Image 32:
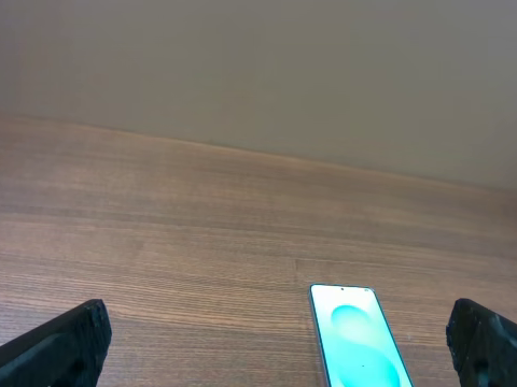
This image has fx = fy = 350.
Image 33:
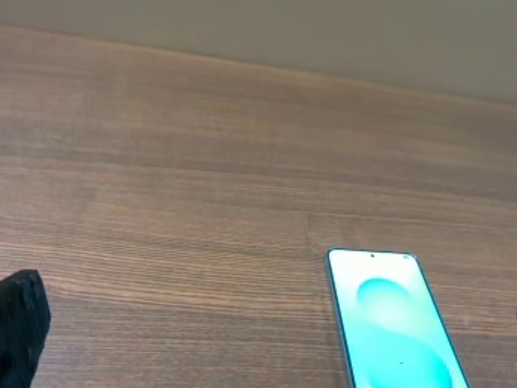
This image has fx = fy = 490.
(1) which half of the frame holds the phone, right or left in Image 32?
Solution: right
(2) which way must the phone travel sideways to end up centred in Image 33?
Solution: left
